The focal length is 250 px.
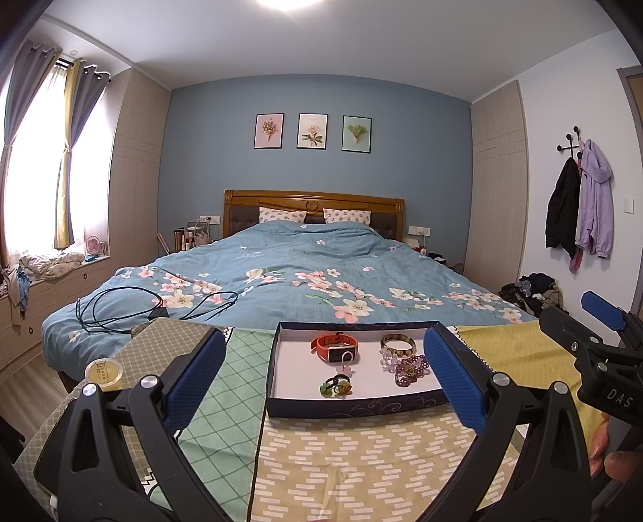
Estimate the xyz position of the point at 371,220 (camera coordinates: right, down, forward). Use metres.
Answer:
(0.446, -0.360, 2.296)

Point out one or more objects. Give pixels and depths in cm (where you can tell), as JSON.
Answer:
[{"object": "floral duvet", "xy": [306, 277], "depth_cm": 87.8}, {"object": "striped bangle", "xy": [398, 344]}, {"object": "shallow dark-blue box", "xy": [346, 408], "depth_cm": 23.0}, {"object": "purple bead bracelet", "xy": [410, 370]}, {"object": "gold label", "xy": [103, 372]}, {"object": "orange smartwatch", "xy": [334, 346]}]

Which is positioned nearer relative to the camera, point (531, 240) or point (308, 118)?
point (531, 240)

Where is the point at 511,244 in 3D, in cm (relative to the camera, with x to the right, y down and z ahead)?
(167.5, -12.9, 175.1)

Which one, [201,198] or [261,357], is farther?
[201,198]

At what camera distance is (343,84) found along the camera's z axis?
7.119ft

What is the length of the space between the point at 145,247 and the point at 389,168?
276.5cm

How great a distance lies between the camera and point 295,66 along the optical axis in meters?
1.988

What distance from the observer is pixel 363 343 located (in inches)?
15.81

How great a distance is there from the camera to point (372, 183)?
7.836 feet

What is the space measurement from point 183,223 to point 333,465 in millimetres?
2831

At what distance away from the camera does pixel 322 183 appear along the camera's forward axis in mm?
2385

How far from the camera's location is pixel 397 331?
41.9cm

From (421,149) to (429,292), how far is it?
6.400ft

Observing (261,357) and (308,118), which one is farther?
(308,118)

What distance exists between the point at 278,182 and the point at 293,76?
4.089 ft

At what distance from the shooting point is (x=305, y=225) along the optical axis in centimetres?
213.0

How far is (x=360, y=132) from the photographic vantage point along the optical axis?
2283mm
